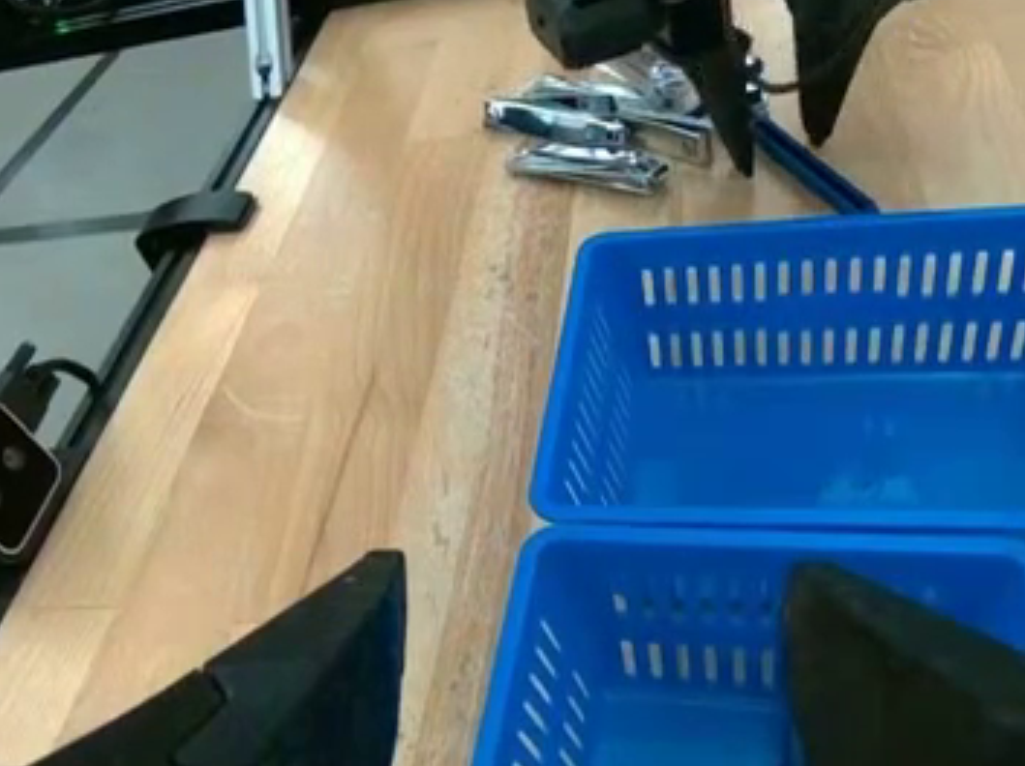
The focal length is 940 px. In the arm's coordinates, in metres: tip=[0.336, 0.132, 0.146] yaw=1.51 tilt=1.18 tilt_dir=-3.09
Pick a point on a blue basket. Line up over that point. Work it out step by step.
Blue basket: at (901, 369)
Spot straight below the gripper: below the picture
Gap right in the picture ≈ 0.088 m
Gap up in the picture ≈ 0.165 m
Picture right, in the arm's axes = (cos(yaw), sin(yaw)) = (cos(1.51), sin(1.51)) = (0.061, 0.998)
Picture up, in the arm's axes = (-sin(yaw), cos(yaw)) = (-0.998, 0.061)
Move = gap right × picture right + gap up × picture up = 0.088 × (0.061, 0.998) + 0.165 × (-0.998, 0.061) = (-0.159, 0.098) m
Target = tip + move = (0.336, 0.132) + (-0.159, 0.098) = (0.177, 0.230) m
Length of the move = √((-0.159)² + 0.098²) = 0.187 m
Lined up to begin with (within 0.02 m)? 0.187 ≥ 0.02, so no
